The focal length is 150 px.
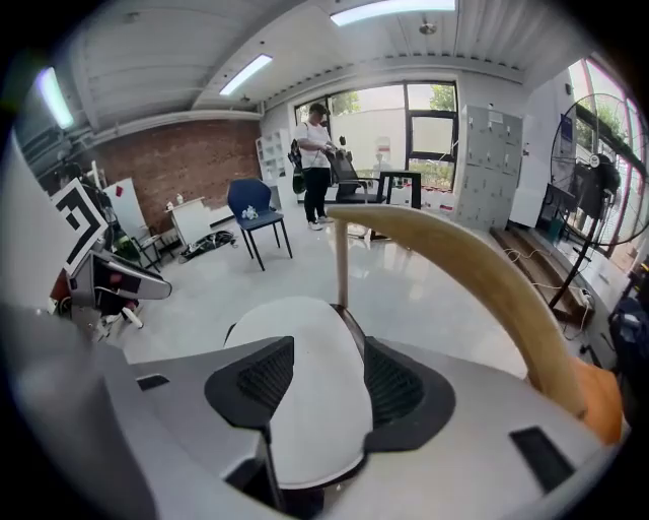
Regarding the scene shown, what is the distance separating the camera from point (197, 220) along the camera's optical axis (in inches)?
95.36

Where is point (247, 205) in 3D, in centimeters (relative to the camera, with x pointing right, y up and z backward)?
(-97.1, 67.8, -172.1)

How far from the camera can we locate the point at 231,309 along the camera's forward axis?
1.220 m

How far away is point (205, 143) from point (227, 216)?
2.319 m

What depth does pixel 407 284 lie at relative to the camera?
1301 mm

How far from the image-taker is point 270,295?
135.1cm

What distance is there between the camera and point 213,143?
3219mm

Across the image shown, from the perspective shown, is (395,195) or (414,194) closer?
(414,194)

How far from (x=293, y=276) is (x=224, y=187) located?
4429 mm

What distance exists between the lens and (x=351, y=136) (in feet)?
11.424

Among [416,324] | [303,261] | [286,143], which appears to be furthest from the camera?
[286,143]

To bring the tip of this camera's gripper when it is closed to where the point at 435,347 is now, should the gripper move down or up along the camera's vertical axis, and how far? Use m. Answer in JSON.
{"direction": "down", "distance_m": 0.496}

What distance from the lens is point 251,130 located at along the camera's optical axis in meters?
3.973

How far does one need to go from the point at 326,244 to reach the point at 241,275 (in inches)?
45.38

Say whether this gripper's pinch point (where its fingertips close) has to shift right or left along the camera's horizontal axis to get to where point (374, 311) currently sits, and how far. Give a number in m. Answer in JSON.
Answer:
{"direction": "right", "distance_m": 0.367}

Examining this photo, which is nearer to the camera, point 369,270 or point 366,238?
point 369,270

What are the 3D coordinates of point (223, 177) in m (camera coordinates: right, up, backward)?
(-3.143, 2.544, -3.849)

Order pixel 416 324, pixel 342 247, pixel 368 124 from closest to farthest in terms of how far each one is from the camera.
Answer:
pixel 342 247 → pixel 416 324 → pixel 368 124

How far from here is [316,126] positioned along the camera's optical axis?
1.911m

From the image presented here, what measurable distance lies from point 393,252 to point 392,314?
95.0 centimetres

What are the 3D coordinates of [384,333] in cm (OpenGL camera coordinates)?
(38.6, -48.5, -93.5)

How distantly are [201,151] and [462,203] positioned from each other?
6.465 m

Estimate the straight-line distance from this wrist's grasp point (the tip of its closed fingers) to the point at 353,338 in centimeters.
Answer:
31.6

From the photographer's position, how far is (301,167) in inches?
88.69

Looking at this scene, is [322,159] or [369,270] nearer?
[369,270]

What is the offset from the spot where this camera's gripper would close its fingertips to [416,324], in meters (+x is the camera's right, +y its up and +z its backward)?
(0.636, -0.396, -0.845)

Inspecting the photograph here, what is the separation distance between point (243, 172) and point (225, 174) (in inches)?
25.38
